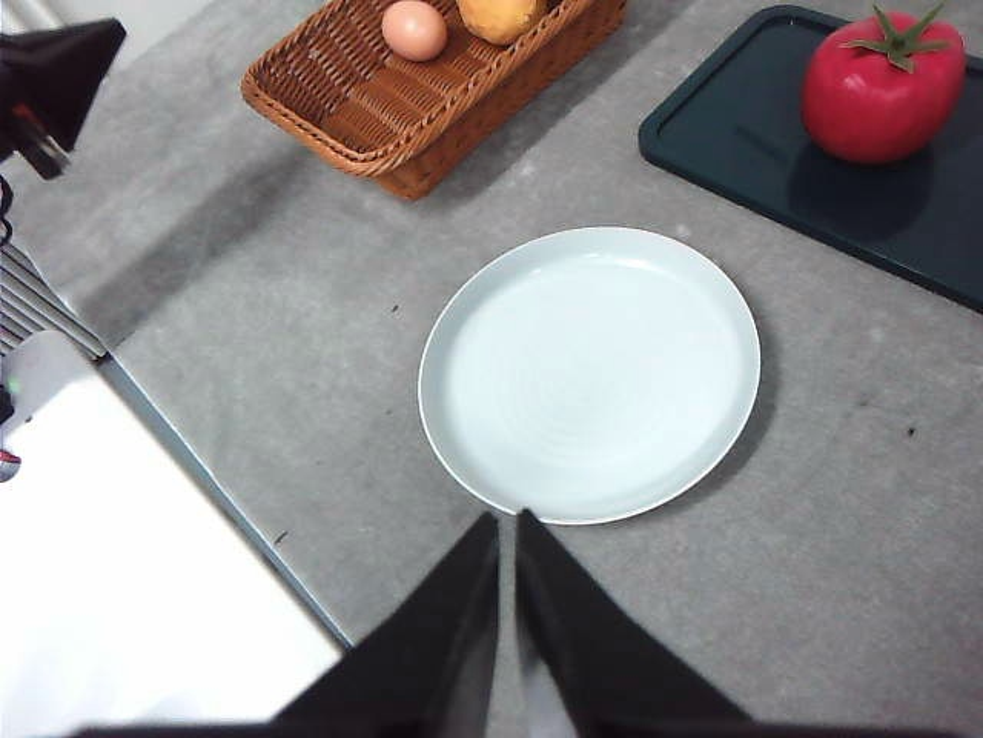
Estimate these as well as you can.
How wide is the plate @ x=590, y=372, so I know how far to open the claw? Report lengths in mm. Approximately 184 mm.
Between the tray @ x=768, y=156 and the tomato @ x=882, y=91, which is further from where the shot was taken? The tray.
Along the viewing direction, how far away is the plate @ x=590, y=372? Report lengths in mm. Approximately 387 mm.
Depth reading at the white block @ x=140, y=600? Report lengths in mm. Approximately 393 mm.
